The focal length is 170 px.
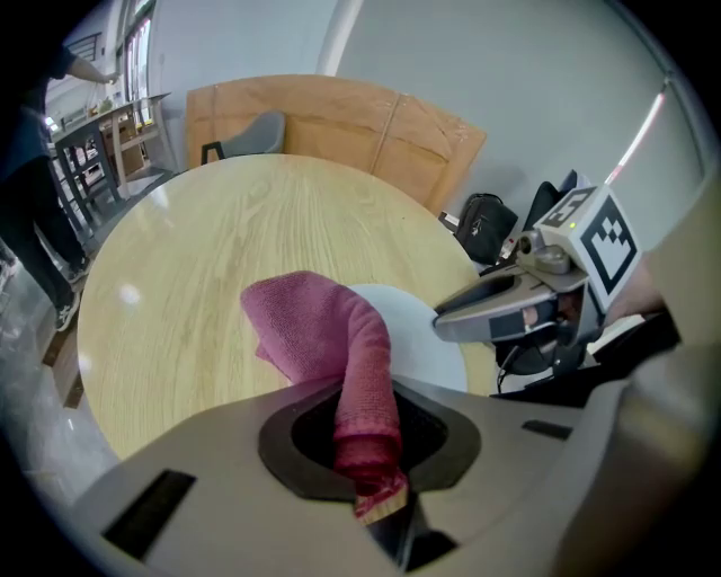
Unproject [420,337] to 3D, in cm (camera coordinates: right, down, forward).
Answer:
(5.4, 4.5, 15.2)

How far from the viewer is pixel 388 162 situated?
69.8 centimetres

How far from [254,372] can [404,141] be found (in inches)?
36.51

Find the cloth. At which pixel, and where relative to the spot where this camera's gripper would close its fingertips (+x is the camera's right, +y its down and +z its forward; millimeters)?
(327, 338), offset (-33, -19, 5)

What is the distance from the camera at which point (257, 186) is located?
0.739ft

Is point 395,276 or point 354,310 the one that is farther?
point 395,276

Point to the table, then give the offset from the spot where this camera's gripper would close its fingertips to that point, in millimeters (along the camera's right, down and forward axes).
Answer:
(227, 225), offset (-171, -130, 54)

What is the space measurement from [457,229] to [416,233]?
878 millimetres

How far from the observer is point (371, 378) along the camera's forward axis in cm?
7.7

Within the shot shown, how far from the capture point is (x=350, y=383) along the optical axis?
0.076 m

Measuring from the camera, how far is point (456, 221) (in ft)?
3.298

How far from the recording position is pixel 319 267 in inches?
6.79

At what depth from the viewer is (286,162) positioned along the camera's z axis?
0.305 metres

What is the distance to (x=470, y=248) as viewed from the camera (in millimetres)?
895

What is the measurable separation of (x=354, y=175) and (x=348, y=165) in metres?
0.534

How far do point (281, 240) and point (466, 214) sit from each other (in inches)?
42.76

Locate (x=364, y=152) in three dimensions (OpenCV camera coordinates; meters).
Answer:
(0.003, -0.665, 0.690)

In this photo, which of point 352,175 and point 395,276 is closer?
point 395,276

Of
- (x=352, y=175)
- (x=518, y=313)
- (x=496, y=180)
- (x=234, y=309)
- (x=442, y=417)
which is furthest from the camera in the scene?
(x=496, y=180)

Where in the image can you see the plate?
[424,338]
